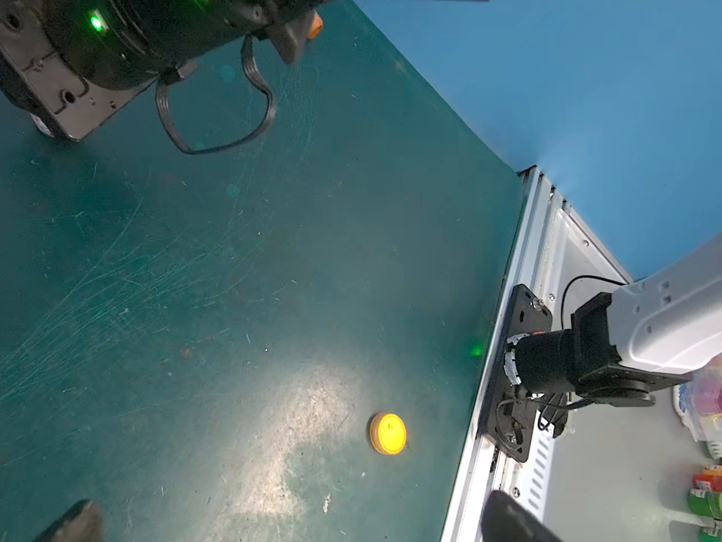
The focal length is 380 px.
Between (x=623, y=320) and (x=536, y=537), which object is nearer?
(x=536, y=537)

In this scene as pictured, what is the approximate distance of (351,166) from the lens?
41.6 cm

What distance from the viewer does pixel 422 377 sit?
0.40m

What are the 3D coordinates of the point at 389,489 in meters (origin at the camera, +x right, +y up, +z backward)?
(0.022, -0.182, -0.341)

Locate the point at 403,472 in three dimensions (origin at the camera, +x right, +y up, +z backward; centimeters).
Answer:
(3.5, -17.4, -35.6)

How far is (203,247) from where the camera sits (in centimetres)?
29.0

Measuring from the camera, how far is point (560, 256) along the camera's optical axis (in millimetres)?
622

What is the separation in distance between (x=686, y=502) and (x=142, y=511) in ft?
2.55

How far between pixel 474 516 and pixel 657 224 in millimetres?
521

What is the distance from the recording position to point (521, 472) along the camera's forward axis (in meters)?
0.45

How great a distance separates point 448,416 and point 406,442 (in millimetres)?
64

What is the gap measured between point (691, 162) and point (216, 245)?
2.029 ft

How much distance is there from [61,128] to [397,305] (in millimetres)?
317

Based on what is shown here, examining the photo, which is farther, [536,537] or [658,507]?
[658,507]

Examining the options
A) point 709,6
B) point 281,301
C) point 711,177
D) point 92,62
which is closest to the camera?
point 92,62

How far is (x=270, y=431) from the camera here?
11.29 inches

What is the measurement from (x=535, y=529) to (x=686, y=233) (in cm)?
74.8

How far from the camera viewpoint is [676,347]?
0.34 m

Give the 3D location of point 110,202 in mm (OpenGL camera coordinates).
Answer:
(-187, 48, -254)

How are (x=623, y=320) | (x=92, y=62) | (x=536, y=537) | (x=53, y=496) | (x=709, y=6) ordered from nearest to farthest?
(x=536, y=537), (x=92, y=62), (x=53, y=496), (x=623, y=320), (x=709, y=6)

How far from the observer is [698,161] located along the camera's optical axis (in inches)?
23.13

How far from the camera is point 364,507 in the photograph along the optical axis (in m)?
0.32

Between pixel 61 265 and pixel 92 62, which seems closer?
pixel 92 62
